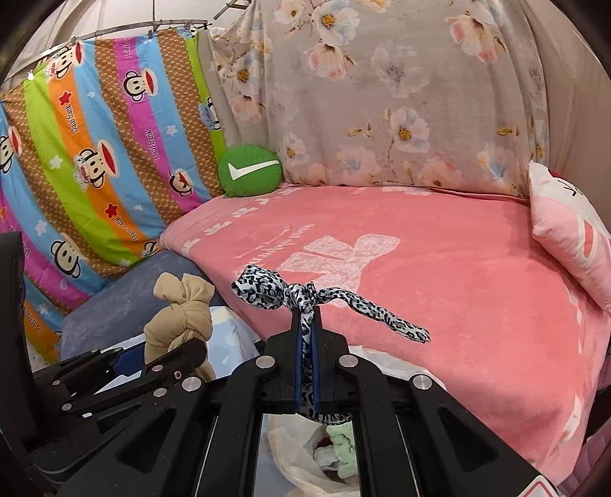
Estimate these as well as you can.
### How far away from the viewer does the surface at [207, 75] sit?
~0.901 m

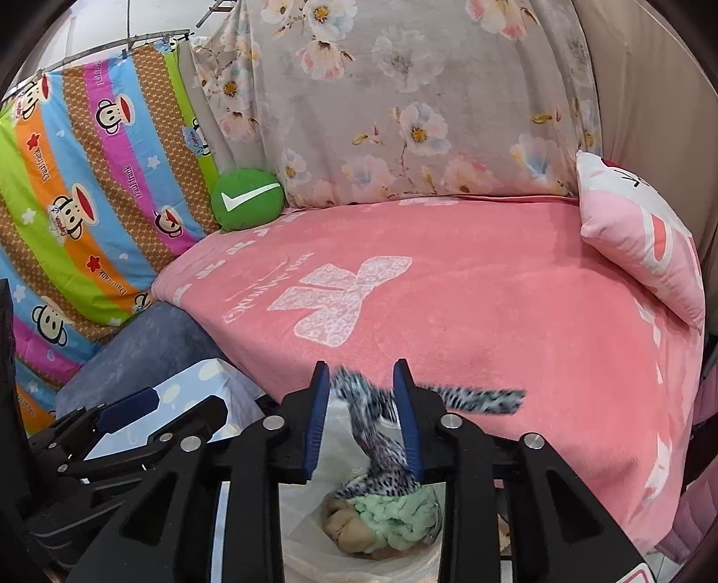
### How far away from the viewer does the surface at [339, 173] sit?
~0.952 m

